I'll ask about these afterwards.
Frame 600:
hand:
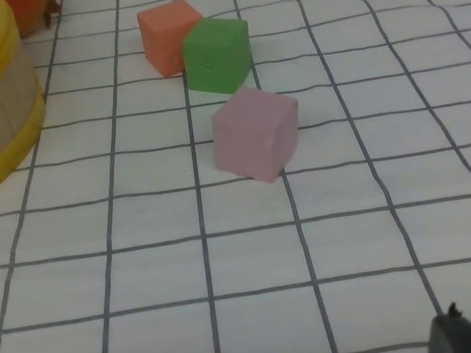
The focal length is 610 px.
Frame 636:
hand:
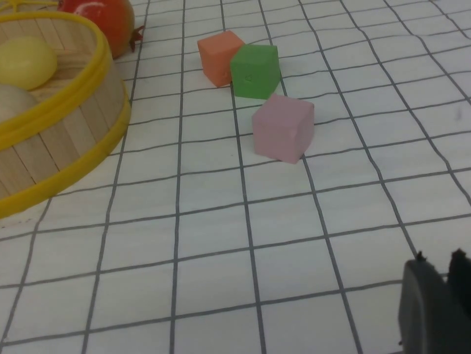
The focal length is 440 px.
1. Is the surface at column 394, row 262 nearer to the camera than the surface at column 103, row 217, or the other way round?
the surface at column 394, row 262
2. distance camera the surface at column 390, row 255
25.4 centimeters
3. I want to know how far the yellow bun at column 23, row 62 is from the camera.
38.0 centimeters
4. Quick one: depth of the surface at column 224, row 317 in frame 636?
24.4 centimeters
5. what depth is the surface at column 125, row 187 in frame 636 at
33.7 centimeters
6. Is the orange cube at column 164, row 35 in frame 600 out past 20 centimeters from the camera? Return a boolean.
true
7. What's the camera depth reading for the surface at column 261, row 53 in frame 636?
38.7 centimeters
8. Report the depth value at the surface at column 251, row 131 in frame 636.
36.4 centimeters
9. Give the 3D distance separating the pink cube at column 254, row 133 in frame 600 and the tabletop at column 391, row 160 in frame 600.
7.8 centimeters
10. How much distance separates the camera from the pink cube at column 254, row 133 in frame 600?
31.0 centimeters
